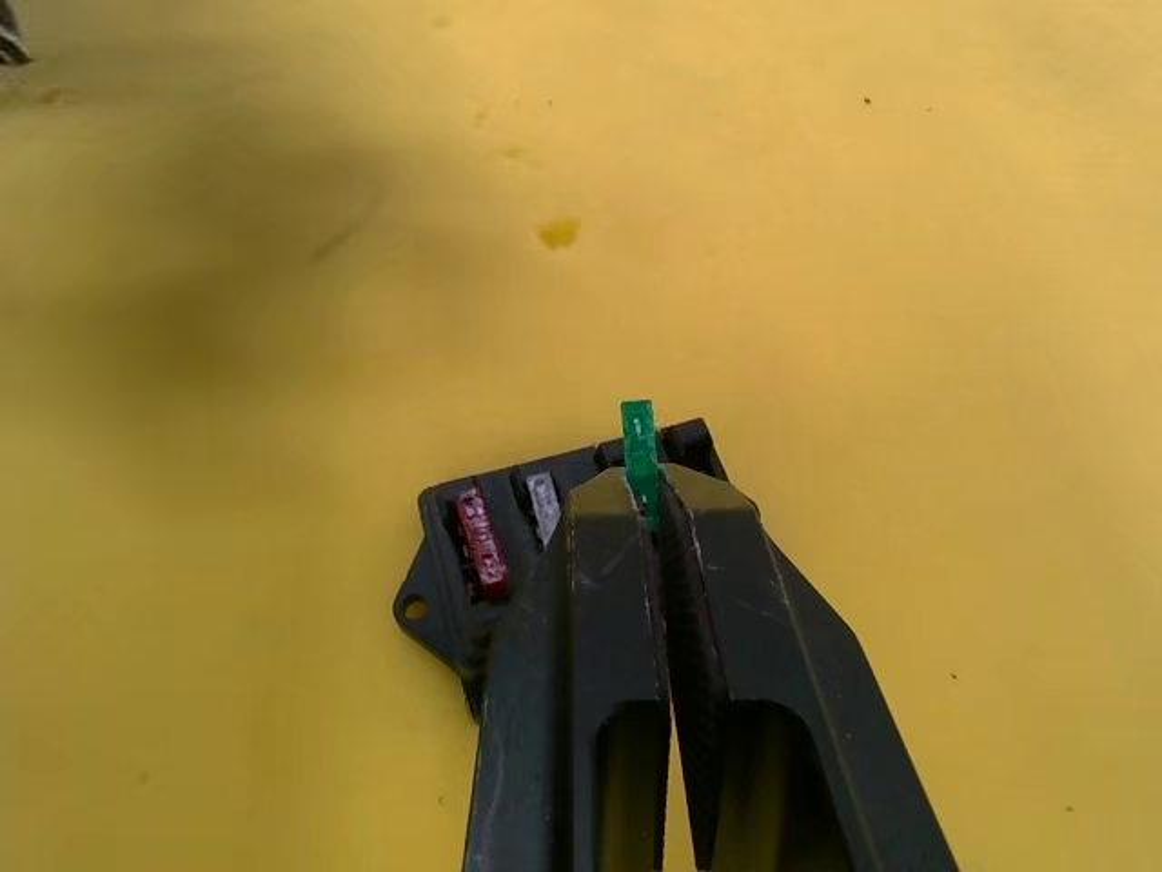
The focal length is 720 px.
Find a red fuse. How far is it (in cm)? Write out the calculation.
Position in the image: (491, 564)
Endpoints: (468, 490), (499, 601)
Size in pixels = sqrt((499 - 468)^2 + (601 - 490)^2) = 115 px
True size: about 2.3 cm
Depth = focal length * true size / size in pixels = 720 * 2.3 / 115 = 14.4 cm
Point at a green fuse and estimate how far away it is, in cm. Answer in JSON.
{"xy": [643, 471], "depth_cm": 9.3}
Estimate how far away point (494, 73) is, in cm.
23.2
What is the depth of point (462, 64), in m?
0.233
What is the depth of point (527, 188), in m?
0.209
